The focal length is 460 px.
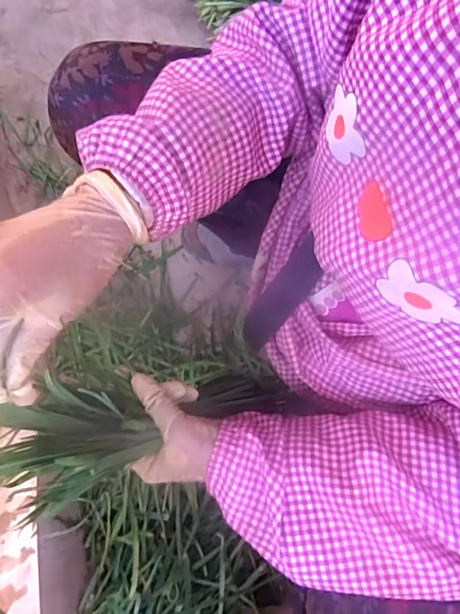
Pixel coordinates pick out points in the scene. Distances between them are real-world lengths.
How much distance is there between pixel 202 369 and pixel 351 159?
495mm

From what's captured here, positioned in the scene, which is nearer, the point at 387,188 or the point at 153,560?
the point at 387,188

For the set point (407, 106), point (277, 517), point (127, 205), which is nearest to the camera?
point (407, 106)

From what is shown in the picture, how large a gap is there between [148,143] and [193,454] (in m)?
0.24

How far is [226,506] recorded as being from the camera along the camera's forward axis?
0.37 meters

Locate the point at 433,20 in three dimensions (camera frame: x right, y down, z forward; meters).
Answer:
(0.078, -0.111, 0.165)

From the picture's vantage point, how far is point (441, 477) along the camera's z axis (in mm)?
336

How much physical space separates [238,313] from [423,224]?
0.54 meters

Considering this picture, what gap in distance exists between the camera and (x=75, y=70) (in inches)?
14.56

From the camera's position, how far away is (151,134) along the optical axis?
0.27 metres

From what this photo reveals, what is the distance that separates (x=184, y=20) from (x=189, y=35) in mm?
28

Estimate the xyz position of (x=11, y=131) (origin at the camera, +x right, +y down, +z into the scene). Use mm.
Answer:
(-383, -309, 775)

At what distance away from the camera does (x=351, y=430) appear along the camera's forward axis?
0.38m

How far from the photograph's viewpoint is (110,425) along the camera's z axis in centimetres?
33.7

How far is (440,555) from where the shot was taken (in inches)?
13.12

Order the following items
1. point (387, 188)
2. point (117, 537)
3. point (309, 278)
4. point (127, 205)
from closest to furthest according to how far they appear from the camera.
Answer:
point (387, 188) < point (127, 205) < point (309, 278) < point (117, 537)

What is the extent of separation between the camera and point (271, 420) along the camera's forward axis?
40.4 cm

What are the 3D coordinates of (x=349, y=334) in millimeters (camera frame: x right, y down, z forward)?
(100, 21, 389)

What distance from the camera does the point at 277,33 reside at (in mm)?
310

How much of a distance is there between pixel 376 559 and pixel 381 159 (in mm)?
272

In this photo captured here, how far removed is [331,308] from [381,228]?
5.89 inches

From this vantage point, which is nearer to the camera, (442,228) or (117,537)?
(442,228)
